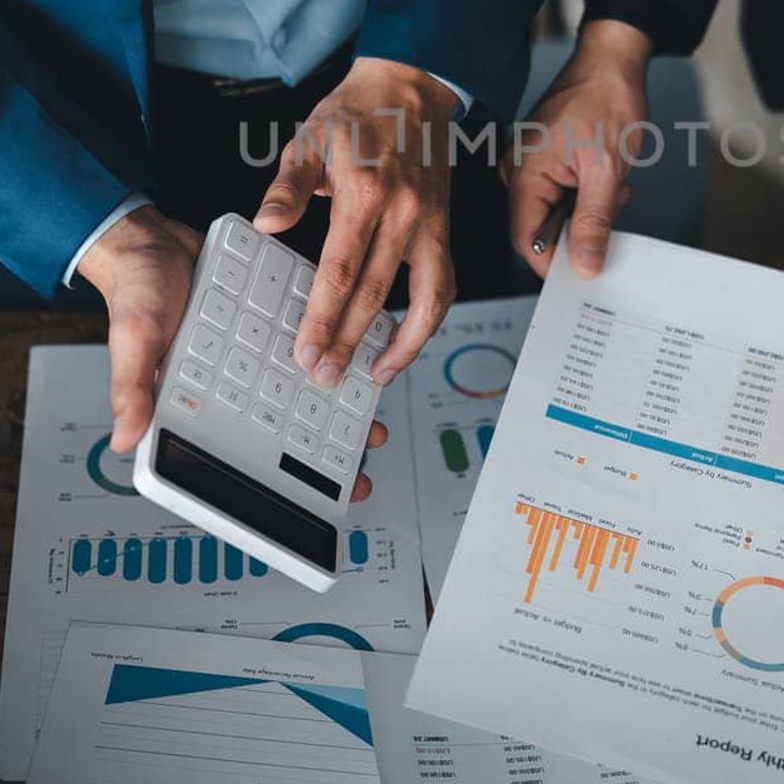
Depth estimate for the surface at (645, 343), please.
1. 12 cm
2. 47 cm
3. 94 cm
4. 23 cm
3
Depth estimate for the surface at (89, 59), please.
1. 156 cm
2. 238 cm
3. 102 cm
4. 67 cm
3
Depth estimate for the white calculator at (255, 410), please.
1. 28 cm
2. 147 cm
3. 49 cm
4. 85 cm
4
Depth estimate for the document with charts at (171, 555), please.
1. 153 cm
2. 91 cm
2
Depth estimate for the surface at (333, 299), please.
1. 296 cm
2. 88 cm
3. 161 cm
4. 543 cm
2
